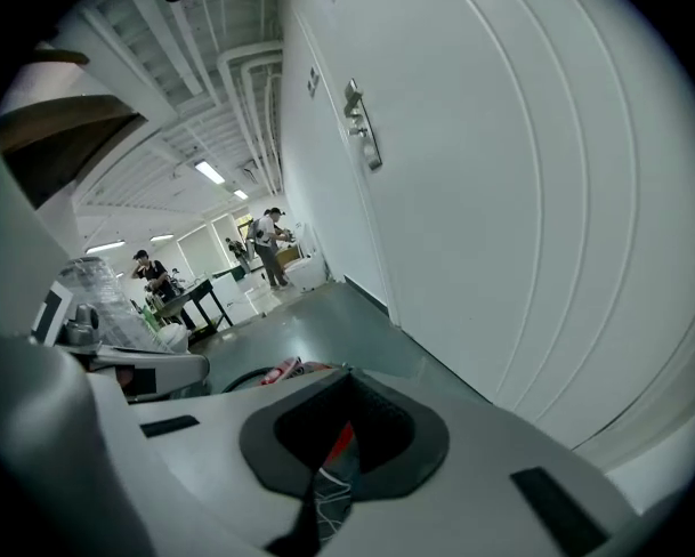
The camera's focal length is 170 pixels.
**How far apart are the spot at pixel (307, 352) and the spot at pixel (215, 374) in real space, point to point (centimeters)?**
approx. 79.8cm

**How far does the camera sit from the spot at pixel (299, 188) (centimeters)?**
approx. 239.2cm

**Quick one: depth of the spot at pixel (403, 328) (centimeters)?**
approx. 89.3cm

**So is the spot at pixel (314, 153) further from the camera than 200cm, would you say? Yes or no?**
no

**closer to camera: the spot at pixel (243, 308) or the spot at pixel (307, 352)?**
the spot at pixel (307, 352)

